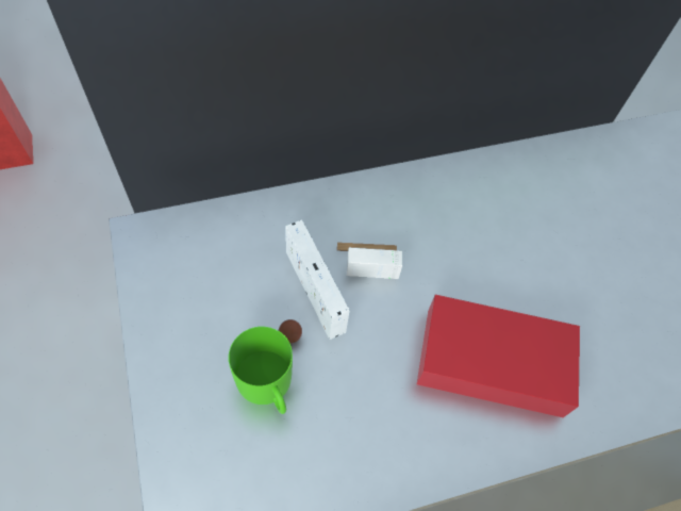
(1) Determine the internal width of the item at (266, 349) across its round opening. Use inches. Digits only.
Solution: 3.6
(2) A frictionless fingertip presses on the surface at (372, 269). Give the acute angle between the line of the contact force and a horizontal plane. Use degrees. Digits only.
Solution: 0
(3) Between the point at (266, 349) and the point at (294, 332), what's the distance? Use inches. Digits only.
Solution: 2.2
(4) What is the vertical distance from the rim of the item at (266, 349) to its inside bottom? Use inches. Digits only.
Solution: 3.8
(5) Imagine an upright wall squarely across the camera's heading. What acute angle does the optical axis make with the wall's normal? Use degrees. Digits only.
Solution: 60
